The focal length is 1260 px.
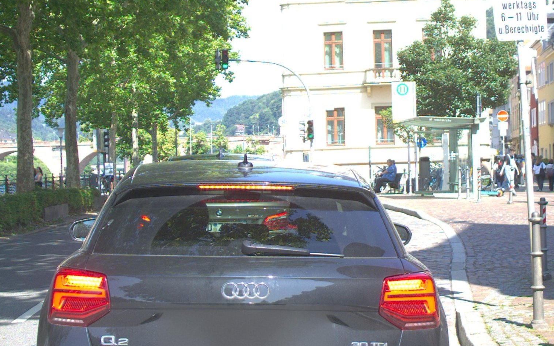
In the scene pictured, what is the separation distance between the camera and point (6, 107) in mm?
48204

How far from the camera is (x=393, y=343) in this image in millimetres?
4928

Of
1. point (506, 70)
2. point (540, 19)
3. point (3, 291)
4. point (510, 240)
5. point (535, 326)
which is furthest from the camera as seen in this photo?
point (506, 70)

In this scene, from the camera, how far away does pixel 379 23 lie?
6869 centimetres

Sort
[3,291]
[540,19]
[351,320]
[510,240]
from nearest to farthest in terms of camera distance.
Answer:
[351,320] → [540,19] → [3,291] → [510,240]

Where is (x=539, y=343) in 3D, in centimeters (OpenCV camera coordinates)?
(187, 121, 895)

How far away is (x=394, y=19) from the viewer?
6848 cm

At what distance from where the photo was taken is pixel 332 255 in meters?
5.31

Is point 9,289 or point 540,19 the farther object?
point 9,289

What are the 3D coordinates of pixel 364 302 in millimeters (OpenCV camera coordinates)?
(349, 516, 5037)

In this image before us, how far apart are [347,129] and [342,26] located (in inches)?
220

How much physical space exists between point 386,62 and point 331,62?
3.02 metres

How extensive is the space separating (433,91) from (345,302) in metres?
38.8

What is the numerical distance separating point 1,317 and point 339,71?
57390 millimetres

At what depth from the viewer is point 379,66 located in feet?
225

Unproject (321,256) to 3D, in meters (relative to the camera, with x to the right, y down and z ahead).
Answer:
(0.19, 0.36, 5.50)

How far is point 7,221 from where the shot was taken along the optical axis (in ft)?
99.8

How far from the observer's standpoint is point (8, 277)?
17.4 metres

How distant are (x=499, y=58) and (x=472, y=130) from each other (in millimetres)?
4623

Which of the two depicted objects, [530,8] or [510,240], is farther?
[510,240]

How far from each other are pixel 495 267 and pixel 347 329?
36.7 ft

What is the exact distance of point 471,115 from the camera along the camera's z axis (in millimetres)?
43593

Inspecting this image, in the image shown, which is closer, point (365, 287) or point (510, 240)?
point (365, 287)
